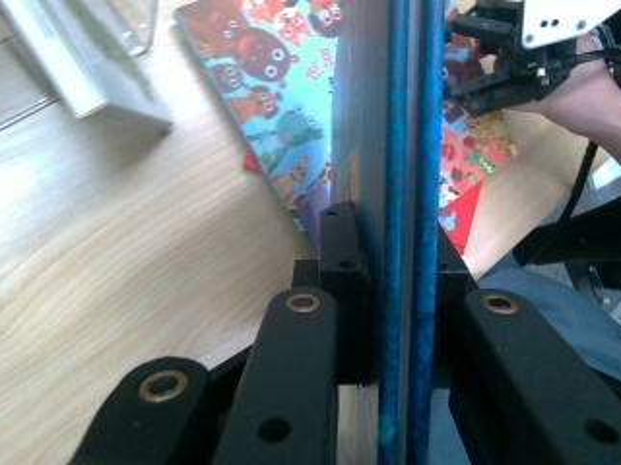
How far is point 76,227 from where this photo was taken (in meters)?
0.32

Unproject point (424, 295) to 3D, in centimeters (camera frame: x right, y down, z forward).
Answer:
(1.9, 1.1, 7.0)

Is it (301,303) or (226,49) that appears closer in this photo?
(301,303)

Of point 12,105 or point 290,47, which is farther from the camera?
point 290,47

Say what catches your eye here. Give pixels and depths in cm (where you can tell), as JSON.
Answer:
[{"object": "dark blue picture book", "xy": [396, 117], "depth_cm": 6.9}, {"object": "clear plastic book stand", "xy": [86, 59]}]

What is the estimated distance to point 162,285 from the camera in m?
0.34

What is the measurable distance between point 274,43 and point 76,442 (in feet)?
1.14

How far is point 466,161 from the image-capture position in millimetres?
427

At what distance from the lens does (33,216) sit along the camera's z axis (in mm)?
307

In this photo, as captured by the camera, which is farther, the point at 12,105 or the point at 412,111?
the point at 12,105

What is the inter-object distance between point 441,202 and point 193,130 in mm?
242

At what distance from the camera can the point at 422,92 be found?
67mm

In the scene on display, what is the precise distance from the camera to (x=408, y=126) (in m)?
0.07

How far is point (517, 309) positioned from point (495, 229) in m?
0.43

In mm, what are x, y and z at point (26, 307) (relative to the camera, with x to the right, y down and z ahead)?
(-200, 53, 306)

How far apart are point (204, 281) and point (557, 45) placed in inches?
12.93

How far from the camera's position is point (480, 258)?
0.46m

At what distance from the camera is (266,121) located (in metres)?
0.35
